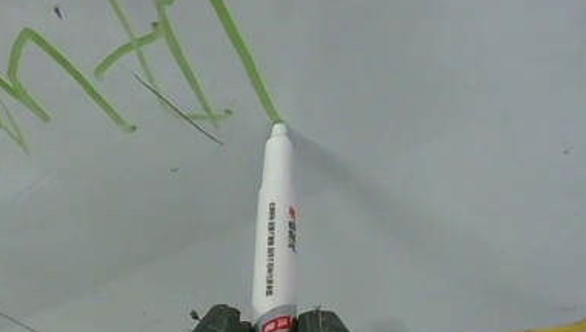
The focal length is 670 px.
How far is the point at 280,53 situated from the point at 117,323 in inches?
6.08

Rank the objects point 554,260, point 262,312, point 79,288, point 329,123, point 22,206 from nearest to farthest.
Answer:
1. point 262,312
2. point 329,123
3. point 554,260
4. point 22,206
5. point 79,288

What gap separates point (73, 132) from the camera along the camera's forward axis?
0.674 feet

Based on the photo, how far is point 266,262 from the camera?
0.150 m

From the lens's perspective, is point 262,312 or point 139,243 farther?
point 139,243

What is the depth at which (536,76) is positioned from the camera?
0.166 metres

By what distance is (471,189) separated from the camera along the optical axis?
0.194 metres

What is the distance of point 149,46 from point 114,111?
0.027 m

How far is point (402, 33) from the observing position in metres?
0.166

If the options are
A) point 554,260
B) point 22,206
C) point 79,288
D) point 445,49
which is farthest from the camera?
point 79,288

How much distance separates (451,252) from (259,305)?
0.096m

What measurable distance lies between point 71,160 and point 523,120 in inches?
5.36

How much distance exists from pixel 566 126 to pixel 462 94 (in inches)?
1.12

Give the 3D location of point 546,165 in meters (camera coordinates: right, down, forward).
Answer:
(0.069, 0.000, 0.183)

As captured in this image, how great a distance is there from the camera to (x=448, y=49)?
0.545 feet

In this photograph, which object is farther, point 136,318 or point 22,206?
point 136,318

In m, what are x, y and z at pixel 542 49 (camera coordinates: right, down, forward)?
(0.059, -0.027, 0.162)

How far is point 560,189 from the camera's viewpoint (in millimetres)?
188

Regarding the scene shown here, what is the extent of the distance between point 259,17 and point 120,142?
0.063 meters

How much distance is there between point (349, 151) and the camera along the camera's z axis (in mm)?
193

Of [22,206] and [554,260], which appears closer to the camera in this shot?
[554,260]

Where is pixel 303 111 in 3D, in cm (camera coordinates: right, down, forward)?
(0.3, -1.5, 18.7)

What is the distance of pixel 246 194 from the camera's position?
213 millimetres
